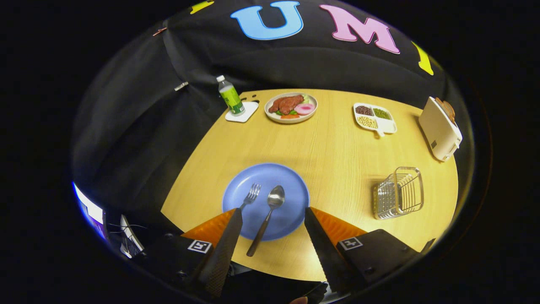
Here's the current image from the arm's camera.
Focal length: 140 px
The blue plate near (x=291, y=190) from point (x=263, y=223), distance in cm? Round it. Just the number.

11

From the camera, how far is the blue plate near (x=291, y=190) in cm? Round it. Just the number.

31

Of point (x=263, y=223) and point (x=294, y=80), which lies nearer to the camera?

point (x=263, y=223)

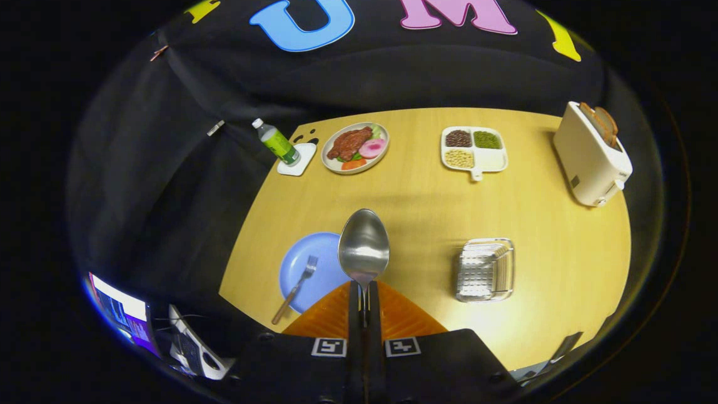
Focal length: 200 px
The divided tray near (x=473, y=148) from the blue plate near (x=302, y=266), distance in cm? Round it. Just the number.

50

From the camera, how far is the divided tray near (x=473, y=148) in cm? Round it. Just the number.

42

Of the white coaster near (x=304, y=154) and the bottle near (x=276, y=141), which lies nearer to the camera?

bottle

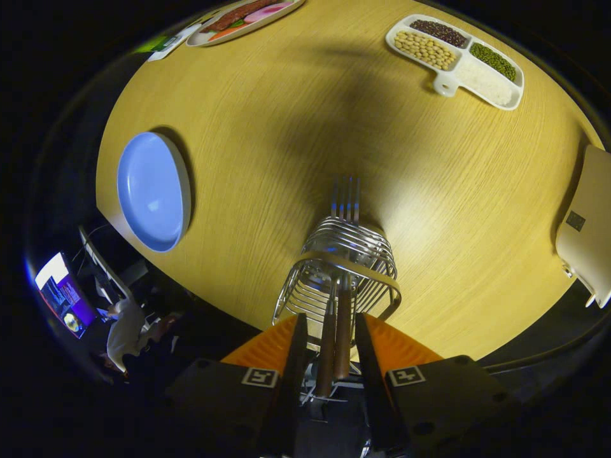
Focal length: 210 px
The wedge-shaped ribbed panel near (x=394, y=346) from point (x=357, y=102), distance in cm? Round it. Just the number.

22

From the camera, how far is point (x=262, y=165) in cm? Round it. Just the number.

21

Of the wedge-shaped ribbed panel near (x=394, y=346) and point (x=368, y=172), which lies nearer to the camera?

wedge-shaped ribbed panel near (x=394, y=346)

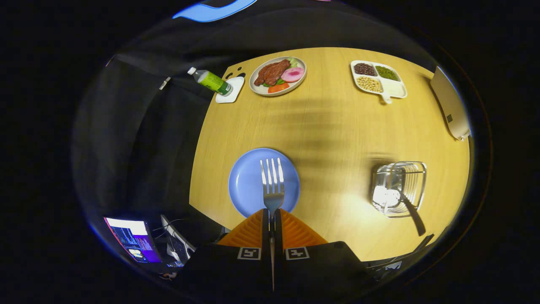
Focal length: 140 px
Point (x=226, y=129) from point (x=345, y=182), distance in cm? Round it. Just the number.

42

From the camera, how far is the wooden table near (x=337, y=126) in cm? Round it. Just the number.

29

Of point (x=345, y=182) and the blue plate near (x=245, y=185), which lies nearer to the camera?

point (x=345, y=182)

